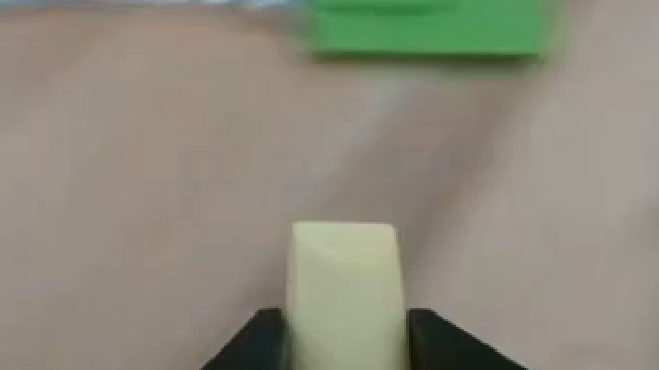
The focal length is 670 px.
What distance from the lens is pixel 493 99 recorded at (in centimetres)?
15.5

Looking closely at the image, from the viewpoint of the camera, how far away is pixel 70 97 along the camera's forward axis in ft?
0.472

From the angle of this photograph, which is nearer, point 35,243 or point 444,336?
point 444,336

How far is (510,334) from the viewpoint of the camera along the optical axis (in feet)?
0.392

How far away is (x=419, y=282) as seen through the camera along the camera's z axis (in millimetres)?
124

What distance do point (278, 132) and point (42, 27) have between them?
2.56 inches

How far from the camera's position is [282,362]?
3.31 inches

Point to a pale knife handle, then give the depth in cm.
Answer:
(345, 344), 10.1 cm

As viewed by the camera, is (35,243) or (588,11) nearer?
(35,243)

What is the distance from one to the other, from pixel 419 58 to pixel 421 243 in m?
0.051

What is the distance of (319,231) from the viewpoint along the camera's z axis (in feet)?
0.372

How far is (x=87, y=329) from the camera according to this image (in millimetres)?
112

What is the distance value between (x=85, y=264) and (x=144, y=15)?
70 mm

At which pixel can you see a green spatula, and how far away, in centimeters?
(423, 7), 16.5 centimeters

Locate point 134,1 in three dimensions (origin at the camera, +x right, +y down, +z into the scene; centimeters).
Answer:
(-4.9, -4.6, 16.5)

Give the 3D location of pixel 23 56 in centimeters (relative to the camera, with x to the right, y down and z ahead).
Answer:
(-7.1, -3.0, 15.0)

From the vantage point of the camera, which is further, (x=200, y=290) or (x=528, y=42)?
(x=528, y=42)

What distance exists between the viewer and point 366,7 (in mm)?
163
